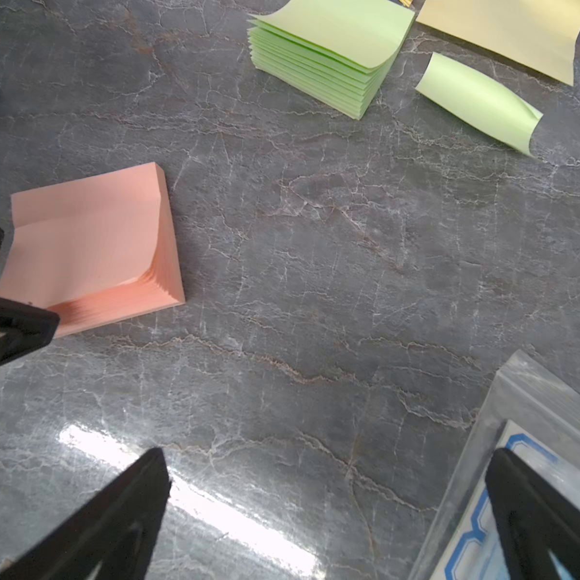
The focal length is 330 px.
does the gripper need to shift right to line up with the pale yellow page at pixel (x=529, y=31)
Yep.
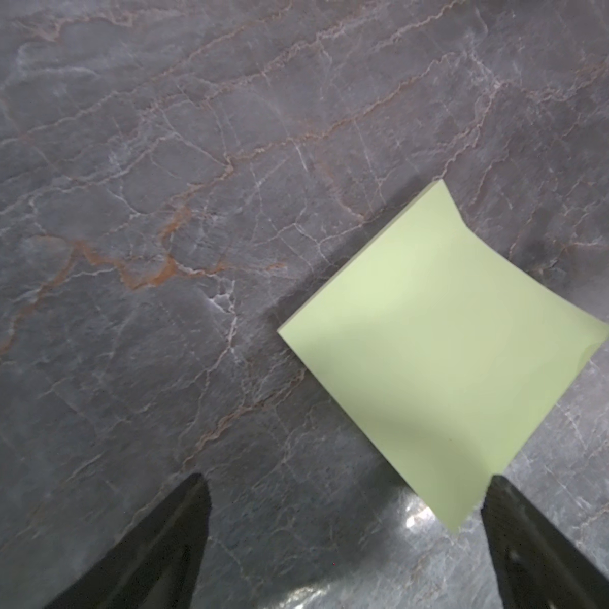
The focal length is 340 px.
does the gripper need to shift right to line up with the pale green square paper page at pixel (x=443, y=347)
Yep.
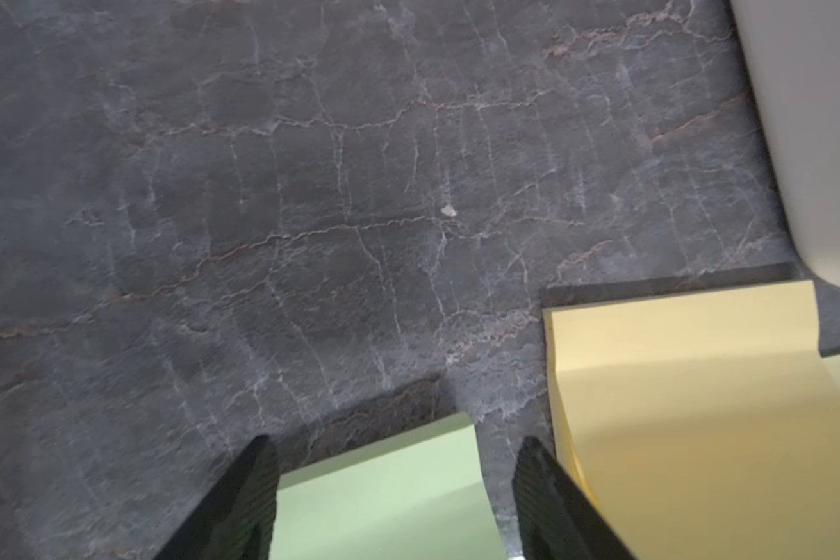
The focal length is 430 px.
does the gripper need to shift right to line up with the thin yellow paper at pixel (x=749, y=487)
Yep.
